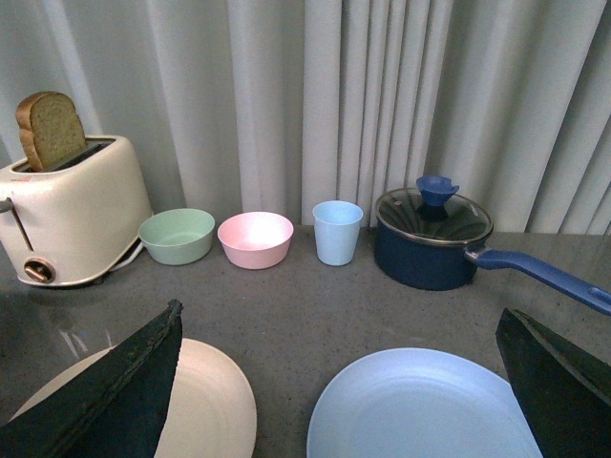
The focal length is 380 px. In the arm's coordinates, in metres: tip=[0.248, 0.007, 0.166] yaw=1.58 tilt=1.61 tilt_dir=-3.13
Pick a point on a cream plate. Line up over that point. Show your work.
Cream plate: pixel (211, 422)
Going straight down, the gripper lands: below the image
Offset right in the image ≈ -0.103 m
Offset up in the image ≈ 0.149 m
Image right, in the arm's axes = (cos(yaw), sin(yaw)) = (cos(1.58), sin(1.58)) = (-0.009, 1.000)
Image up, in the arm's axes = (-sin(yaw), cos(yaw)) = (-1.000, -0.009)
Move = offset right × image right + offset up × image up = -0.103 × (-0.009, 1.000) + 0.149 × (-1.000, -0.009) = (-0.148, -0.104) m
Target = tip + move = (0.248, 0.007) + (-0.148, -0.104) = (0.100, -0.097) m
Length of the move = √((-0.148)² + (-0.104)²) = 0.181 m
Already lined up (within 0.02 m)? 0.181 ≥ 0.02, so no
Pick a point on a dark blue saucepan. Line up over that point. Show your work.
Dark blue saucepan: pixel (433, 231)
Going straight down, the gripper lands: below the image
Offset right in the image ≈ 0.159 m
Offset up in the image ≈ 0.378 m
Image right, in the arm's axes = (cos(yaw), sin(yaw)) = (cos(1.58), sin(1.58)) = (-0.009, 1.000)
Image up, in the arm's axes = (-sin(yaw), cos(yaw)) = (-1.000, -0.009)
Move = offset right × image right + offset up × image up = 0.159 × (-0.009, 1.000) + 0.378 × (-1.000, -0.009) = (-0.379, 0.156) m
Target = tip + move = (0.248, 0.007) + (-0.379, 0.156) = (-0.131, 0.163) m
Length of the move = √((-0.379)² + 0.156²) = 0.410 m
Already lined up (within 0.02 m)? 0.410 ≥ 0.02, so no
